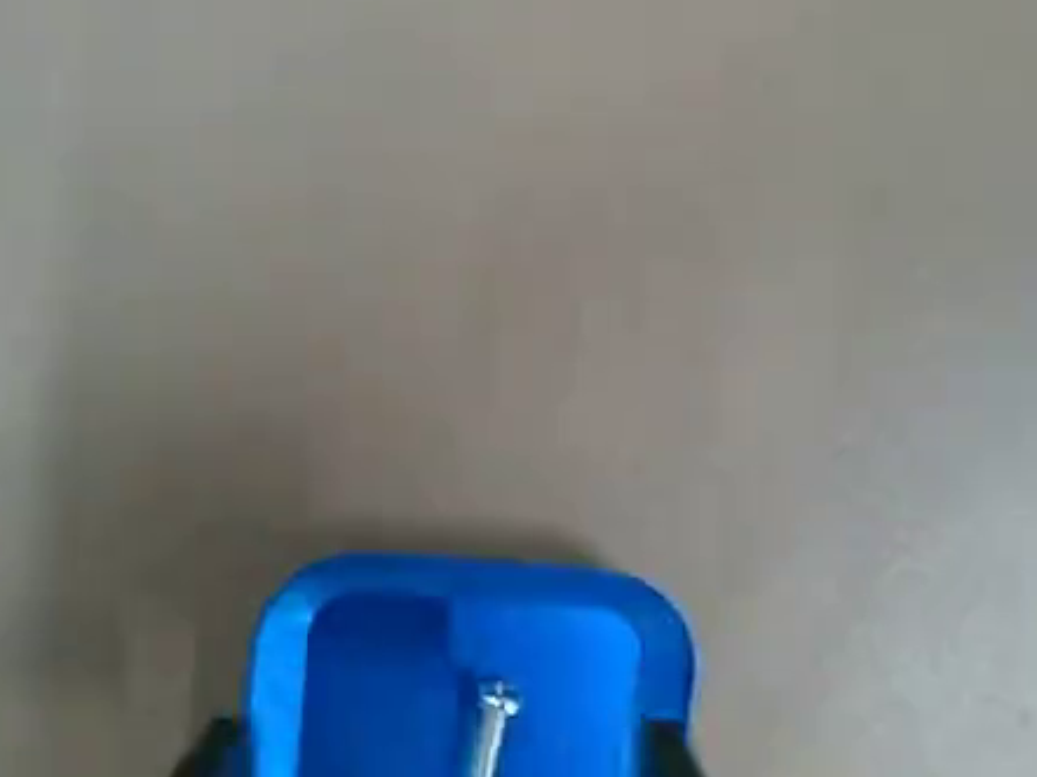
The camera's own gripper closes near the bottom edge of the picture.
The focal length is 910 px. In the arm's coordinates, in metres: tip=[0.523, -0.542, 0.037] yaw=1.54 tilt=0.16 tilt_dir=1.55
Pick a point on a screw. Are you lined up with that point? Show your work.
Screw: at (498, 698)
Going straight down, the gripper lands at: (438, 695)
Error right in the image ≈ 0.012 m
Error up in the image ≈ 0.000 m
Image right, in the arm's axes = (cos(yaw), sin(yaw)) = (cos(1.54), sin(1.54)) = (0.031, 1.000)
Image up, in the arm's axes = (-sin(yaw), cos(yaw)) = (-1.000, 0.031)
Move = error right * image right + error up * image up = 0.012 * (0.031, 1.000) + 0.000 * (-1.000, 0.031) = (0.000, 0.012) m
Goal = tip + move = (0.523, -0.542) + (0.000, 0.012) = (0.523, -0.530) m
Distance to move = sqrt(0.000^2 + 0.012^2) = 0.012 m
Lined up (within 0.02 m)? 0.012 < 0.02, so yes
